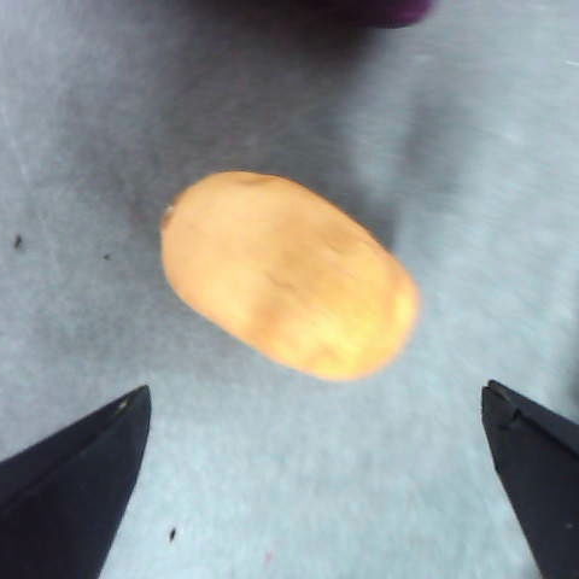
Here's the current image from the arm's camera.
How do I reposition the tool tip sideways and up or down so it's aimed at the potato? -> 0.4 in to the left / 0.7 in up.
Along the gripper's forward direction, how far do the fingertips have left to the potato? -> 1.7 in.
